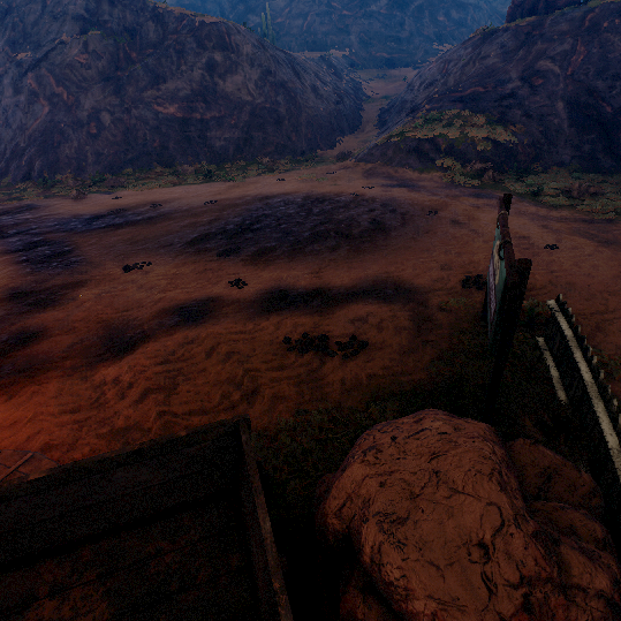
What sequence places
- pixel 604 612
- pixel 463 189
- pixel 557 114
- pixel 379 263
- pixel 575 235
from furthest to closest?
1. pixel 557 114
2. pixel 463 189
3. pixel 575 235
4. pixel 379 263
5. pixel 604 612

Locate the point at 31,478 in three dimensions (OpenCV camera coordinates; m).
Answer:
(-1.99, 1.20, 2.70)

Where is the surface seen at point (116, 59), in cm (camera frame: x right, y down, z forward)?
(-1425, -1857, 2784)

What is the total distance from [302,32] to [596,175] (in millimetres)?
49682

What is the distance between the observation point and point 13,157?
85.8 feet

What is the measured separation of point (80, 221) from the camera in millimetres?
15733

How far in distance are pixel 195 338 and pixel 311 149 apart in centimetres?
2523

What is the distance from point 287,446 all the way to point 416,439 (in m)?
2.41

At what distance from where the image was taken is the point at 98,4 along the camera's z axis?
29908mm

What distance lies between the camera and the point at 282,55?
33.4m

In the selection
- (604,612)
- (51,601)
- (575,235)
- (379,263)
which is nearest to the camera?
(604,612)

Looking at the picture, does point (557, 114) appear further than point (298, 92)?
No

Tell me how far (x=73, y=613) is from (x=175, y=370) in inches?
150

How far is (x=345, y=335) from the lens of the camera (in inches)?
270

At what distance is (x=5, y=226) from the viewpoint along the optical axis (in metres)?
15.7

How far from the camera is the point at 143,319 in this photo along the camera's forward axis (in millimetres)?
7772

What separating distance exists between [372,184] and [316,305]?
12.9 metres

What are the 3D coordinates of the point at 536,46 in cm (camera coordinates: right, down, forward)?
(1390, -1621, 2224)

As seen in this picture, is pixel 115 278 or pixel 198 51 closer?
pixel 115 278

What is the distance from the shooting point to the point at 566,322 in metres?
5.31

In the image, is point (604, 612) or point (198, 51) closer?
point (604, 612)

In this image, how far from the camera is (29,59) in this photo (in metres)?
28.8

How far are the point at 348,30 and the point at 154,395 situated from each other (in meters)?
59.8
